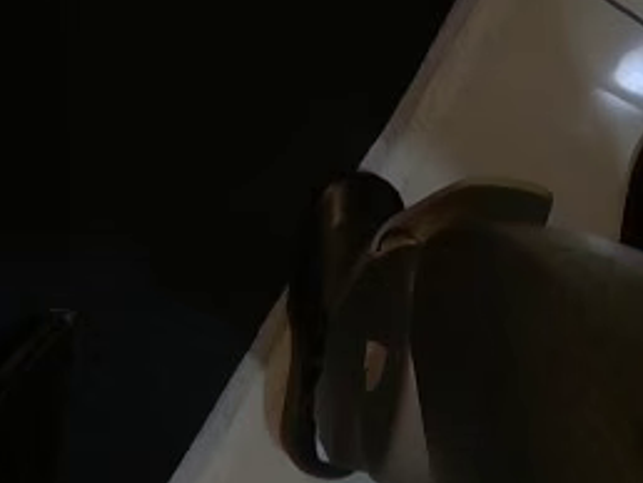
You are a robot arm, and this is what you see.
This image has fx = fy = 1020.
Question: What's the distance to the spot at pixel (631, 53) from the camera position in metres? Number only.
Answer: 0.648

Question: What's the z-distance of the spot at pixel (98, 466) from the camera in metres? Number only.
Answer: 0.624

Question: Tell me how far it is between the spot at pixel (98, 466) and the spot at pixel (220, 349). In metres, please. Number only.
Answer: 0.104

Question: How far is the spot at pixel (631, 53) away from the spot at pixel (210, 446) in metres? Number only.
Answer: 0.365

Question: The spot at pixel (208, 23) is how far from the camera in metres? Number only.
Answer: 0.602

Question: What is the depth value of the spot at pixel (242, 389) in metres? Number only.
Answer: 0.636

